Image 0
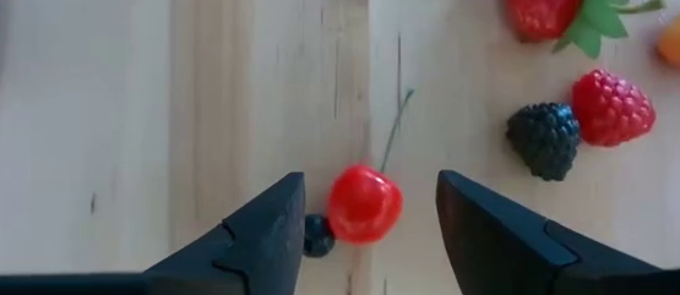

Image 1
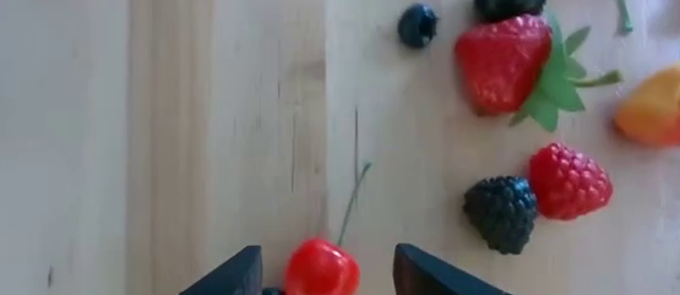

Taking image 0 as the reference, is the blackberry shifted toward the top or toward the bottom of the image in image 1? Toward the bottom.
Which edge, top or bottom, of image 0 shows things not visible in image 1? Bottom.
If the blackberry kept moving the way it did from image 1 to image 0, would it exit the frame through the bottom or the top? The top.
